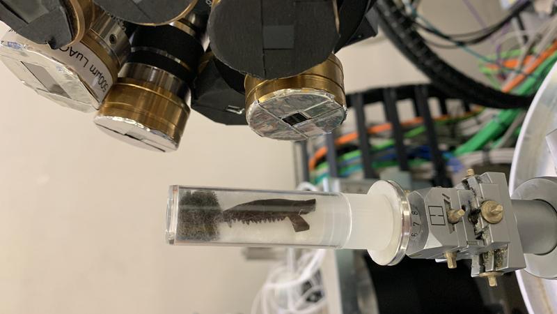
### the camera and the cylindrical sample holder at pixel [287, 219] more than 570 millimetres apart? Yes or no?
no

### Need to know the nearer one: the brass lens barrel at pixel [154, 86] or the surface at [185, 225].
the surface at [185, 225]

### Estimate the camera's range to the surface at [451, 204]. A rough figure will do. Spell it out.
two hundred eighty-six millimetres

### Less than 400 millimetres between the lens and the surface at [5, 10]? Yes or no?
yes

